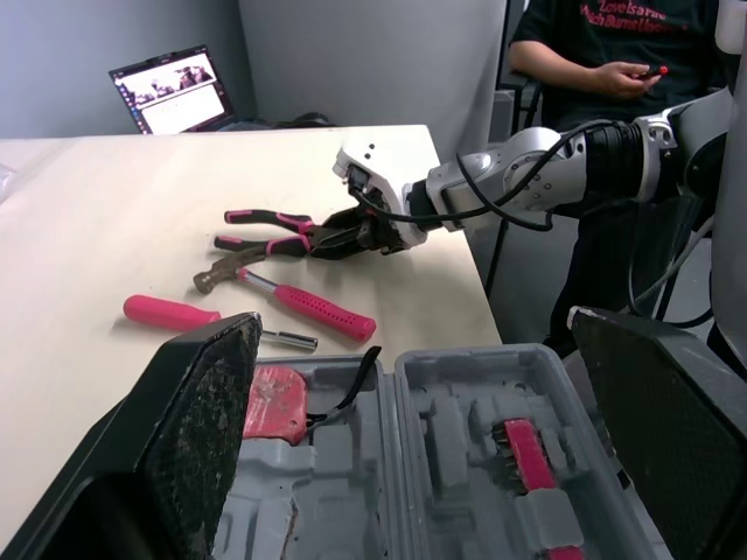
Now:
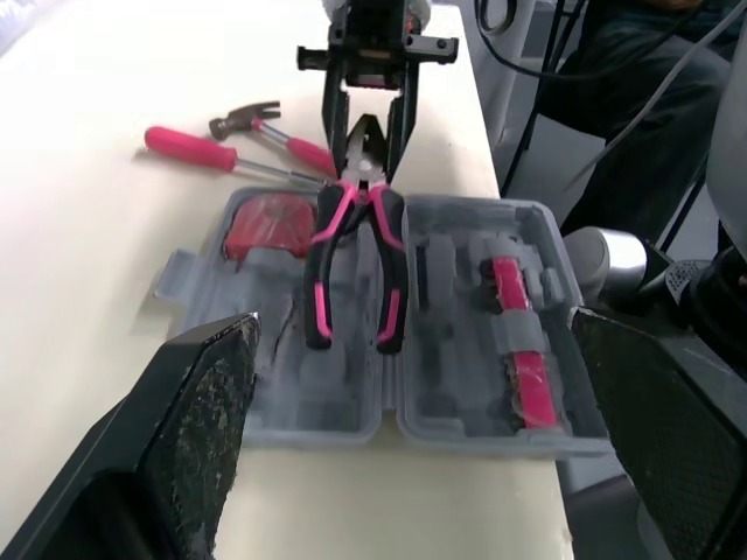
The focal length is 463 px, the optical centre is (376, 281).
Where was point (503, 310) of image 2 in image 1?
[528, 491]
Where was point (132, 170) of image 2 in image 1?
[111, 342]
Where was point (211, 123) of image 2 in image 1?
[195, 278]
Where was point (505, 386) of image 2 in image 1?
out of view
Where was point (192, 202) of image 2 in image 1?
hidden
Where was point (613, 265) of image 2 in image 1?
hidden
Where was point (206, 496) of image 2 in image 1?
on the gripper
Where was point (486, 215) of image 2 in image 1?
[489, 363]
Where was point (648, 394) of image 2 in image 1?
on the gripper
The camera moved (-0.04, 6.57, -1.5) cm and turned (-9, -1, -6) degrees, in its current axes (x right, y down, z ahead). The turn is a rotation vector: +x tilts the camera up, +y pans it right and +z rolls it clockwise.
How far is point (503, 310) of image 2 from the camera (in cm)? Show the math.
Match in image 1: (528, 491)
Lens distortion: small
Corrected for the turn = (528, 491) rotated by (9, 1, 6) degrees = (510, 423)
Shift in y = 423 - 310 = 113 px
Pixels from centre = 423 - 281 = 142 px
Depth = (focal length * move down - pixels from centre * move ahead) / shift = (463 * 6.57 - 142 * (-1.5)) / 113 = (3041.91 - (-213)) / 113 = 3254.91 / 113 = 28.8 cm
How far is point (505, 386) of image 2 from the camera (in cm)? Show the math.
Match in image 1: out of view, so can't triangulate
Estimated depth: about 26.0 cm
